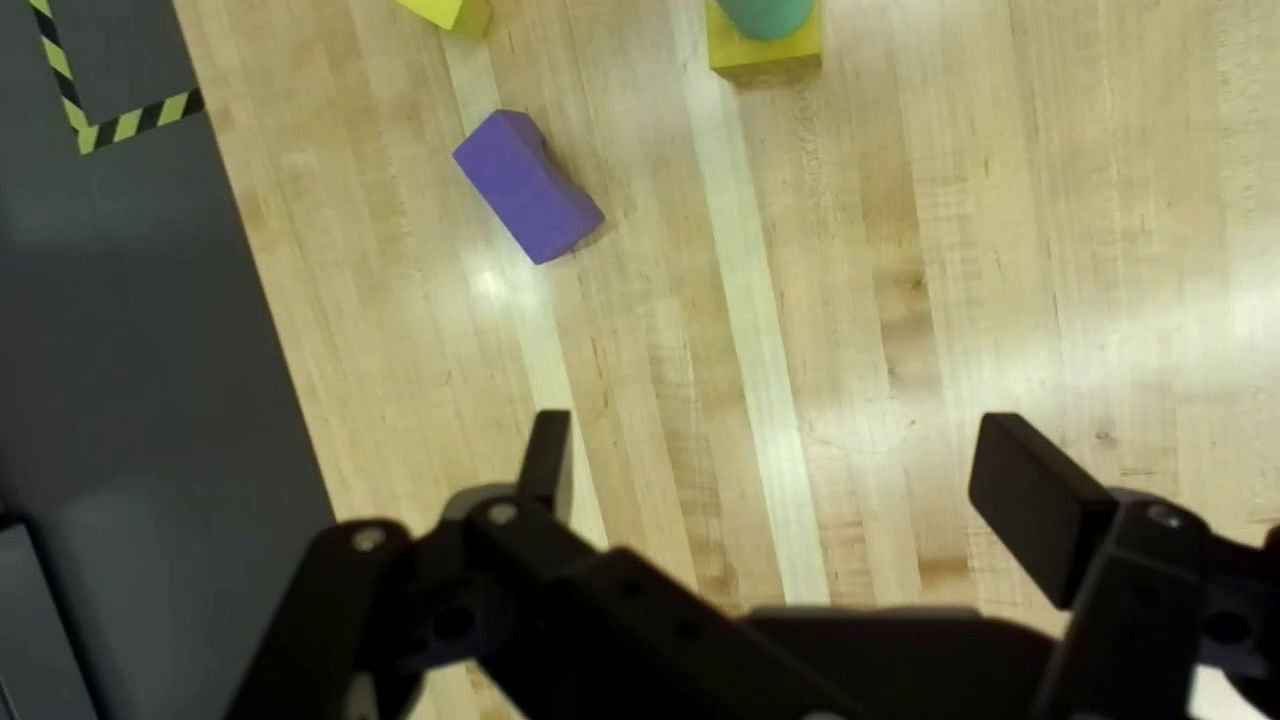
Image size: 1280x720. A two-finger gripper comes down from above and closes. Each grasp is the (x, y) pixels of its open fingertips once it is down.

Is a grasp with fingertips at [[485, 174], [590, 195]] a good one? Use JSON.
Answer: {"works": false, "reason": "too_narrow"}

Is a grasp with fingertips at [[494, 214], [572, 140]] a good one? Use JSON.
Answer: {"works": true}

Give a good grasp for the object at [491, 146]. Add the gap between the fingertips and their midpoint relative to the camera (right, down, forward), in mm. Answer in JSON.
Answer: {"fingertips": [[480, 211], [619, 177]], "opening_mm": 87, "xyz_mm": [-53, -94, 414]}

